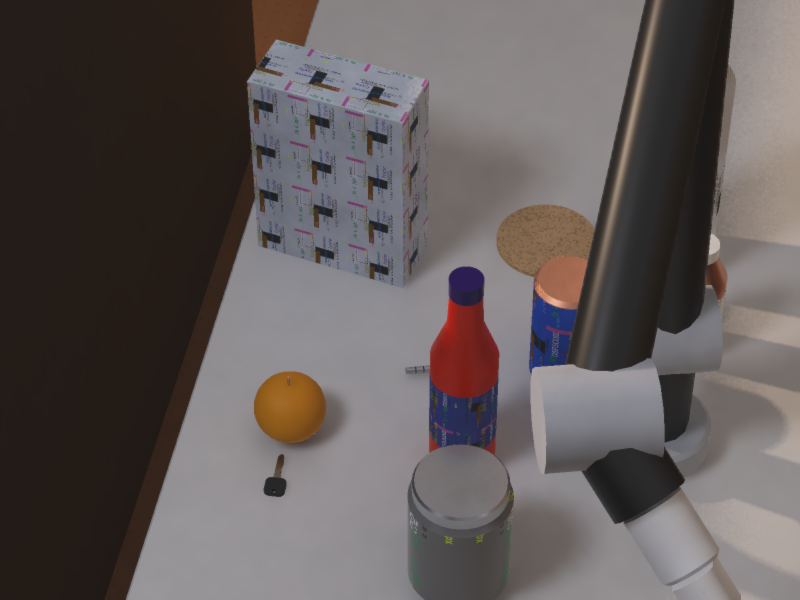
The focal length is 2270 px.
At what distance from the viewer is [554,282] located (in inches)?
80.22

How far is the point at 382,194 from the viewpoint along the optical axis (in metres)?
2.121

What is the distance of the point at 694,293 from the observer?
1898mm

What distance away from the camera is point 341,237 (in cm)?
218.5

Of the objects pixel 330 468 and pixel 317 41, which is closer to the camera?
pixel 330 468

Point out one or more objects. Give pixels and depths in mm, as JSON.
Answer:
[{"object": "bottle", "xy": [464, 369], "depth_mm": 1931}, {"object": "box", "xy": [340, 161], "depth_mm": 2112}]

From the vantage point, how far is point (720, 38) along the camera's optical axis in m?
1.729

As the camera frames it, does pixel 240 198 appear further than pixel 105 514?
Yes

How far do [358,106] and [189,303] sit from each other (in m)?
1.195

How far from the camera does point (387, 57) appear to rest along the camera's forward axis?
2.441m

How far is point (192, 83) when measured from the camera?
305.9 centimetres

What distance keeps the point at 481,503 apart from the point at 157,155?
3.858 ft

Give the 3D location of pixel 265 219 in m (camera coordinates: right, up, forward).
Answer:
(-0.131, 0.078, 2.211)

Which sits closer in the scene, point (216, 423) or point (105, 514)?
point (216, 423)

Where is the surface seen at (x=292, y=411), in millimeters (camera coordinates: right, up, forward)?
(-96, -100, 2025)

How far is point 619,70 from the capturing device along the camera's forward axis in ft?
7.956

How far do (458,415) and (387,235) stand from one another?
256 millimetres

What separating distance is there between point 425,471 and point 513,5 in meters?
0.783
